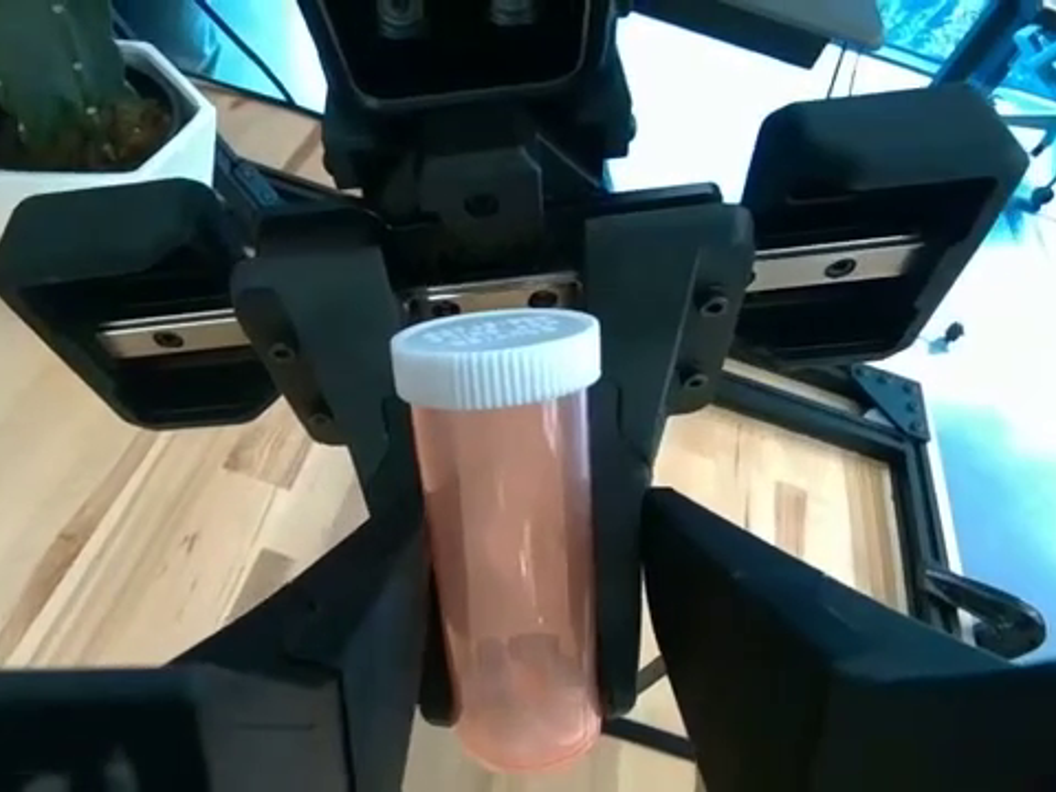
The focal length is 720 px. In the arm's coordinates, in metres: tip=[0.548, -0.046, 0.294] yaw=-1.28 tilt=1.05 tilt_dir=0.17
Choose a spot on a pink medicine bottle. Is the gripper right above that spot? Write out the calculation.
Pink medicine bottle: pixel (498, 366)
Spot straight below the gripper: (544, 517)
Offset right in the image ~ -0.015 m
Offset up in the image ~ 0.000 m
Image right, in the arm's axes = (cos(yaw), sin(yaw)) = (cos(-1.28), sin(-1.28)) = (0.287, -0.958)
Image up, in the arm's axes = (-sin(yaw), cos(yaw)) = (0.958, 0.287)
Move = offset right * image right + offset up * image up = -0.015 * (0.287, -0.958) + 0.000 * (0.958, 0.287) = (-0.004, 0.014) m
Goal = tip + move = (0.548, -0.046) + (-0.004, 0.014) = (0.544, -0.032) m
Length of the move = sqrt((-0.004)**2 + 0.014**2) = 0.015 m
Lined up (within 0.02 m)? 0.015 < 0.02, so yes
